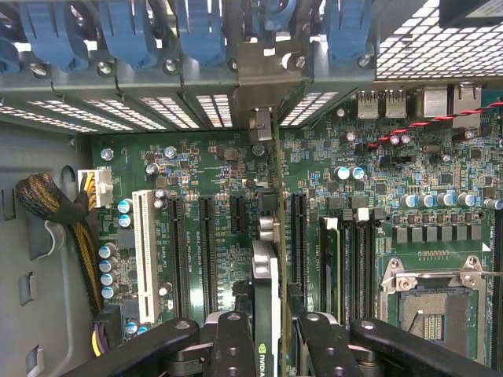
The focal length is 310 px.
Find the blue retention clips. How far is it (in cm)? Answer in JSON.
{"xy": [200, 32], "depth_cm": 8.4}
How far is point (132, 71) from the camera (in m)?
0.096
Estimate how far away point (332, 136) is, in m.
0.208
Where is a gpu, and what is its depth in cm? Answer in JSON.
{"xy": [266, 268], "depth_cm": 13.5}
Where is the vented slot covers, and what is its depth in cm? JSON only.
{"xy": [158, 110], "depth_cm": 13.5}
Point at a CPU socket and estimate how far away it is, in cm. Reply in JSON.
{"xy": [428, 301], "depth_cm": 21.5}
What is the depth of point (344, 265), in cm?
21.2
